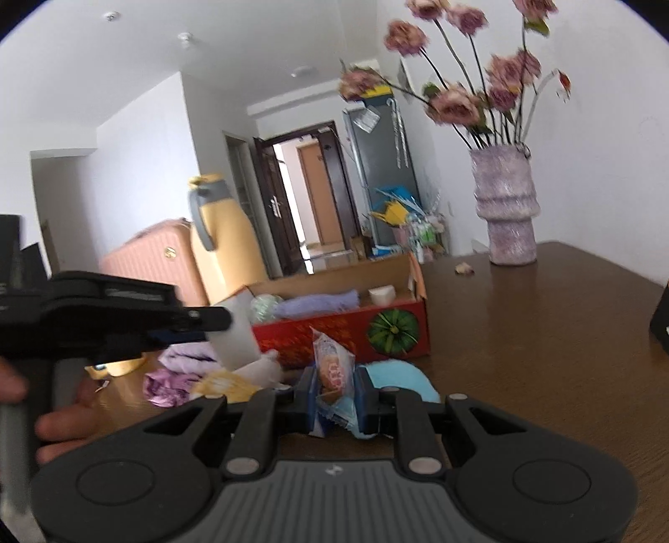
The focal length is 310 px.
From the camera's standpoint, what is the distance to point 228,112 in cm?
338.3

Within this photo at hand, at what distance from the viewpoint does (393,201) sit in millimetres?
2693

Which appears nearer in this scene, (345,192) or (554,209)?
(554,209)

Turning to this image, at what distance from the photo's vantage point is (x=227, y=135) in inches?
129.70

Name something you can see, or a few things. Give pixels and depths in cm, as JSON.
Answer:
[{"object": "light blue cloth", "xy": [397, 376], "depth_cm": 25.9}, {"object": "crinkled snack packet", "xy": [333, 368], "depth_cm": 15.6}]

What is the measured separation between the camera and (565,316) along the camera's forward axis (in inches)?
12.90

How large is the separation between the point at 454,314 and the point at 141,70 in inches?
130.16

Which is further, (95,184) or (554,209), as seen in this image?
(95,184)

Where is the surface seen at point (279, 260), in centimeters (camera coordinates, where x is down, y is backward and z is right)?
(-57.9, -445.1, -81.3)

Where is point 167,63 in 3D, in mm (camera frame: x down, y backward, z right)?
(-2255, -1980, -1603)

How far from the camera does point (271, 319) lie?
0.532 meters

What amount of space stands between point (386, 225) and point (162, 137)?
2.518 m

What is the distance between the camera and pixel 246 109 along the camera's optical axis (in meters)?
3.996

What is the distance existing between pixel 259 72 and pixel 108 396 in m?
3.873

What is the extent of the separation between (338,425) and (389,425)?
0.599 feet

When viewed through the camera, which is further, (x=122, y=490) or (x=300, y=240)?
(x=300, y=240)

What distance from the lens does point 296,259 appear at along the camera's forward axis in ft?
15.660

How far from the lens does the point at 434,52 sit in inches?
43.43
